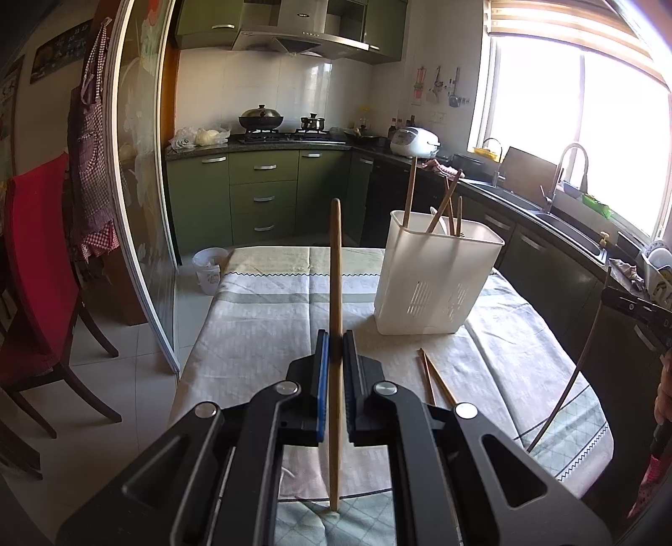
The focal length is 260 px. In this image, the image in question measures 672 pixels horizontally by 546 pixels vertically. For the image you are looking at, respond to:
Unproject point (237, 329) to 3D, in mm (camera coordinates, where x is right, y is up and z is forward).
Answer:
(-126, -71, 319)

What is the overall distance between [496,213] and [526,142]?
819 millimetres

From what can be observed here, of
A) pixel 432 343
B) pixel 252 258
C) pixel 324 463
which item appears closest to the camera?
pixel 324 463

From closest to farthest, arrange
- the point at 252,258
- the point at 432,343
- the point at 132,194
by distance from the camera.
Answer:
the point at 432,343 → the point at 252,258 → the point at 132,194

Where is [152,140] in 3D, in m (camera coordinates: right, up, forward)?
(-0.908, 0.680, 0.928)

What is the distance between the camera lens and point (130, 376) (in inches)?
33.25

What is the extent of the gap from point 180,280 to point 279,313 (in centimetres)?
141.7

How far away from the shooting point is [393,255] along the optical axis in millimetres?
277

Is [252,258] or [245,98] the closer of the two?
[252,258]

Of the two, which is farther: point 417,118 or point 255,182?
point 417,118

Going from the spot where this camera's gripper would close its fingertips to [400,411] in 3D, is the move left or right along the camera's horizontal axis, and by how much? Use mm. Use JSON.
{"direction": "right", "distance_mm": 19}

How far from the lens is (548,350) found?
0.319m

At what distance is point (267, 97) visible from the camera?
5.404ft

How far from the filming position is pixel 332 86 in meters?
1.809

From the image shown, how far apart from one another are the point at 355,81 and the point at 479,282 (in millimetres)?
2360

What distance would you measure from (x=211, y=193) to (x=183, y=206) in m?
0.201

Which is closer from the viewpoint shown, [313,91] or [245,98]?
[245,98]

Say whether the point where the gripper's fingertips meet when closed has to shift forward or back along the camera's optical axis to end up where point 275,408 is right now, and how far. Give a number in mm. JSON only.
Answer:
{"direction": "back", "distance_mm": 63}

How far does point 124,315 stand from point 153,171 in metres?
0.771

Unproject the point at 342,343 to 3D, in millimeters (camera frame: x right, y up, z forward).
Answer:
(4, -30, 112)

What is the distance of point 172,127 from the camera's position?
4.606 feet

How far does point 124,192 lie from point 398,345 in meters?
0.865

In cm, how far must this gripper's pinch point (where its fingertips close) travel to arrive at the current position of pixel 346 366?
3.5

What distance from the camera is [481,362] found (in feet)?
0.995

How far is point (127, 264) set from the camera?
24.08 inches

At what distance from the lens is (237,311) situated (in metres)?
0.347

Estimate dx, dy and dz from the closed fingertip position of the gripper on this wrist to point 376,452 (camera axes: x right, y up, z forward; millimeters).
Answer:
(42, -135, 73)
